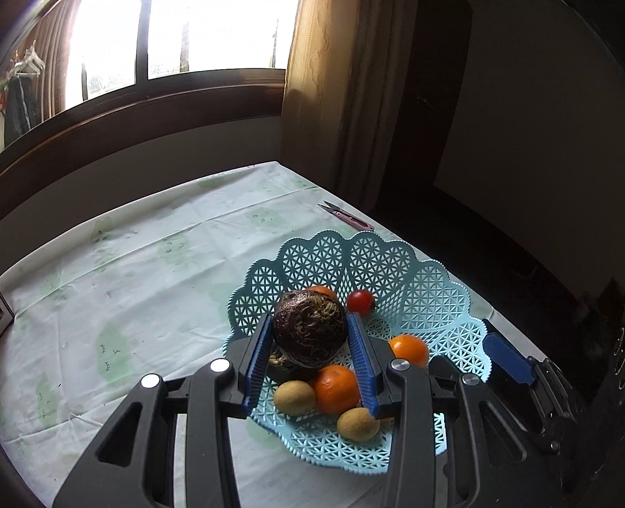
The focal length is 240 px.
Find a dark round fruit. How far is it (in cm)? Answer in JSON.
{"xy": [309, 320], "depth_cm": 10.8}
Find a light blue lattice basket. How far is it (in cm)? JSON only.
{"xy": [417, 300], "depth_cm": 22.6}
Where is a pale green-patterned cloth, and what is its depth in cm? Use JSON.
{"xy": [124, 297], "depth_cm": 21.0}
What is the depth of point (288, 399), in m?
0.130
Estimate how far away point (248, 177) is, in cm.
43.3
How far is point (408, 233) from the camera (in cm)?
157.4
